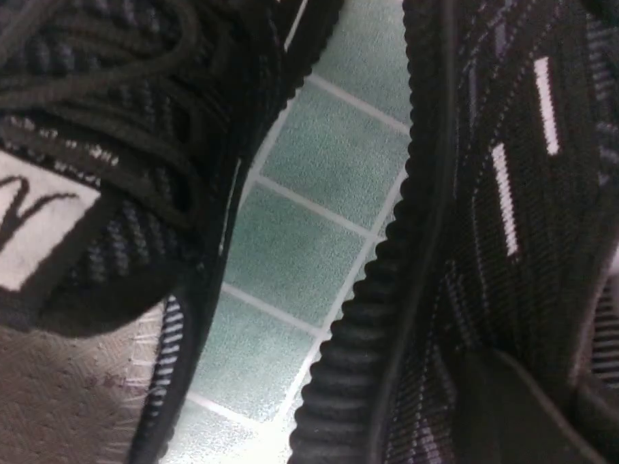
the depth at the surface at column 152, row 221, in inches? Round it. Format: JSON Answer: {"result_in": 5}
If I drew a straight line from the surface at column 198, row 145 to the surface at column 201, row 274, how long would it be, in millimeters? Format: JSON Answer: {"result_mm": 28}
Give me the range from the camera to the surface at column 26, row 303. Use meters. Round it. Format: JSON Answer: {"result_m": 0.09}
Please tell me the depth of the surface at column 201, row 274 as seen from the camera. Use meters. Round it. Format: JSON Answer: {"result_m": 0.13}
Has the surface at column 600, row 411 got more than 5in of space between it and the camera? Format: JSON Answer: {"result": false}
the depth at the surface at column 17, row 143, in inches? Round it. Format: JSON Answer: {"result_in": 4}
